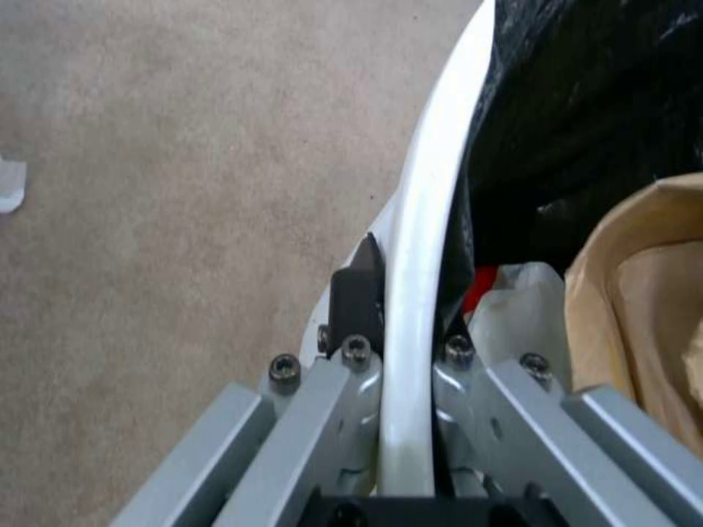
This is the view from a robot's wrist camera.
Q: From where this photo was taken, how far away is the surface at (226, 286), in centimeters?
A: 51.8 centimeters
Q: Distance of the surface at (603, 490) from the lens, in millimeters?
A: 61 millimeters
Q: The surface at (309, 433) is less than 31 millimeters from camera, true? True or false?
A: false
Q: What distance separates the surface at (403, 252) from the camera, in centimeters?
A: 10.2 centimeters
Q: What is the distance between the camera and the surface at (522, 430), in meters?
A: 0.076 meters
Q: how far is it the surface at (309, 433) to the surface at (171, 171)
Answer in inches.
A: 23.8 inches
